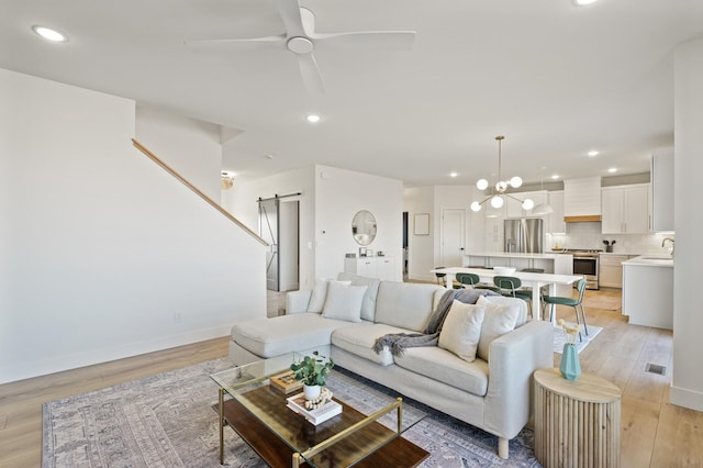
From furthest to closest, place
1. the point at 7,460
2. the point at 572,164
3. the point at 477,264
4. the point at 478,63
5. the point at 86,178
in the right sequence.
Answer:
1. the point at 477,264
2. the point at 572,164
3. the point at 86,178
4. the point at 478,63
5. the point at 7,460

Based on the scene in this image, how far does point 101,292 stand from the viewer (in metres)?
3.38

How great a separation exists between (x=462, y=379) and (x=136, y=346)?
344 centimetres

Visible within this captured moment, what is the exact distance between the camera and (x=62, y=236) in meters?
3.18

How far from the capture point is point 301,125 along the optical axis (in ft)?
14.3

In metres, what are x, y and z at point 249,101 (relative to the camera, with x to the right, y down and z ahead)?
(-1.11, -1.44, 3.56)

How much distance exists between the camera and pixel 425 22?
7.29 feet

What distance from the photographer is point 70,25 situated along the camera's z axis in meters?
2.29

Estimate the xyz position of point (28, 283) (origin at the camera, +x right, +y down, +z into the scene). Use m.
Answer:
(-2.98, 0.46, 3.01)

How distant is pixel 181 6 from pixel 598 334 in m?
5.62

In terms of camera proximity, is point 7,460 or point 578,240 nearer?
point 7,460

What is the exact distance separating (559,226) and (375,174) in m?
5.05

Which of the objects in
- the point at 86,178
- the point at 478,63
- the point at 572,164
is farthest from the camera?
the point at 572,164

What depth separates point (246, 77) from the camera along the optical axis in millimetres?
3008

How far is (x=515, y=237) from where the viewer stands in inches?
351

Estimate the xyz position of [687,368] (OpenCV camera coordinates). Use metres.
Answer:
(2.56, 1.03, 2.50)

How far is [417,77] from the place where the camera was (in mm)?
2988

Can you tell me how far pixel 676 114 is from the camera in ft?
8.34

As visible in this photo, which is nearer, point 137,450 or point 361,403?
point 137,450

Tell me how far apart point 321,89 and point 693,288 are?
10.4ft

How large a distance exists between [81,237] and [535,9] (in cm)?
431

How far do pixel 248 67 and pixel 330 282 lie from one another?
2.28 meters

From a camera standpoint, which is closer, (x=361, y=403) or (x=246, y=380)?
(x=246, y=380)
